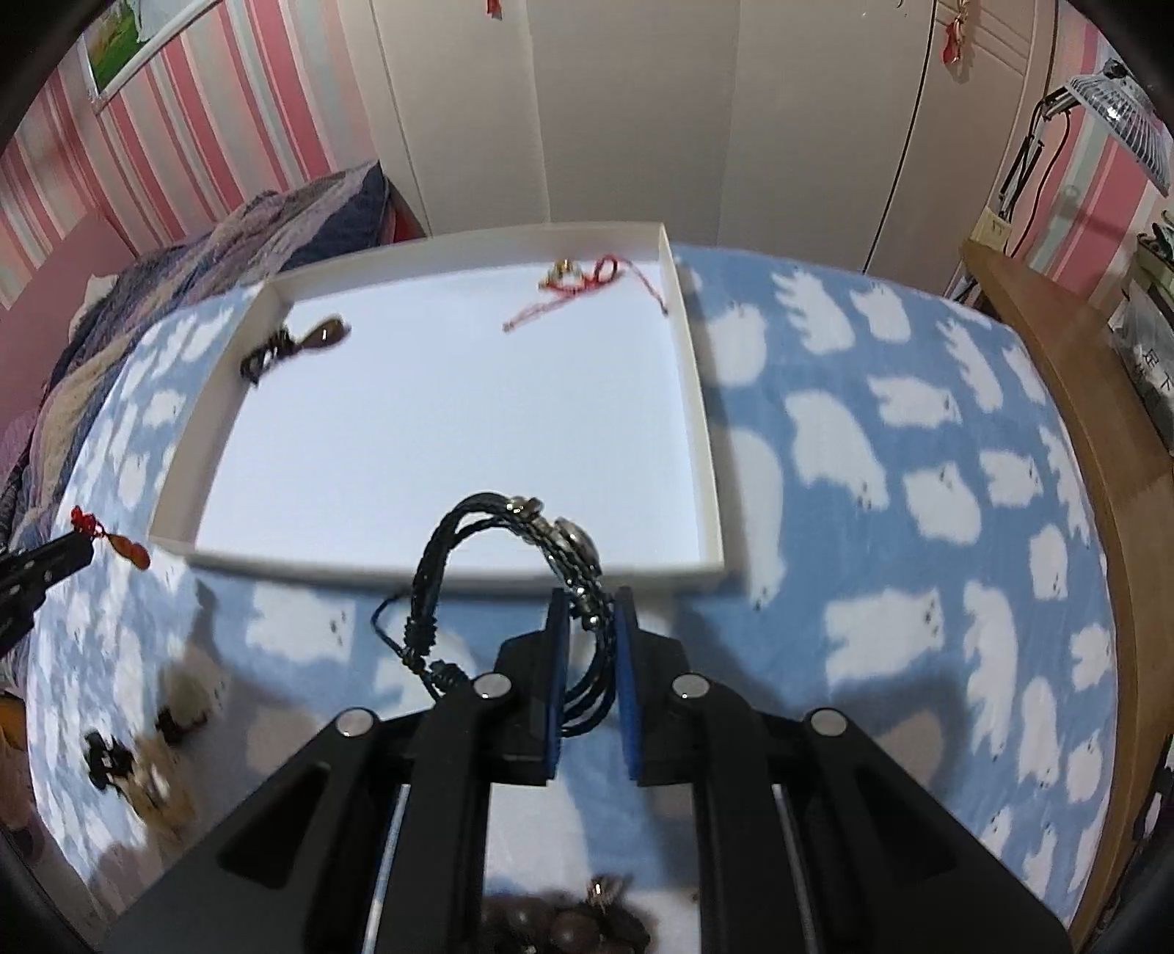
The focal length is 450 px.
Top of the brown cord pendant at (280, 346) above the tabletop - 1.9 centimetres.
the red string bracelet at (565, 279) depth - 29.6 centimetres.
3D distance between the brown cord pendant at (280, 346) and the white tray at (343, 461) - 13.1 centimetres.
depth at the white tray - 23.6 centimetres.
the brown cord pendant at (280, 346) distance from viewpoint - 27.1 centimetres.
